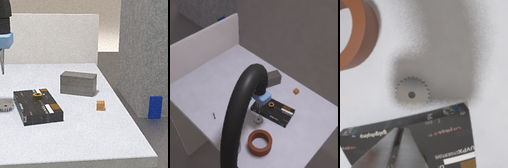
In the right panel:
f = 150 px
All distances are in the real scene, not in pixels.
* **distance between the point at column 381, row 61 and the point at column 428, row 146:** 131 millimeters
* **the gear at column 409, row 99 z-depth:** 197 millimeters
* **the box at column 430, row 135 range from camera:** 187 millimeters
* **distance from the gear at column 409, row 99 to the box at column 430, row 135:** 55 millimeters
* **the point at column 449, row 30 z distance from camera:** 188 millimeters
